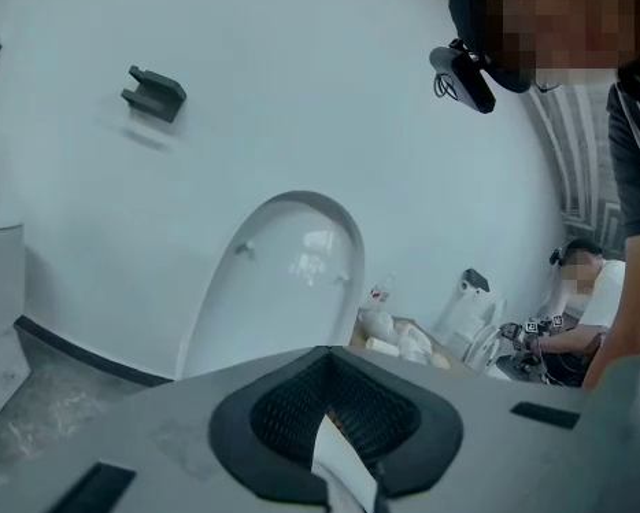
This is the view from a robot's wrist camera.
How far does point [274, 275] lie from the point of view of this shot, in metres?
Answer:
0.453 metres.
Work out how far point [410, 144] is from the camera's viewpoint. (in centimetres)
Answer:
75.5 centimetres.
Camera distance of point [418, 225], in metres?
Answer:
0.889 metres.
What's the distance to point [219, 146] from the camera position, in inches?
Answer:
21.0 inches.
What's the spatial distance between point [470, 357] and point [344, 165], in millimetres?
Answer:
1123 millimetres.
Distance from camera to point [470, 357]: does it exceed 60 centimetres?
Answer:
Yes.
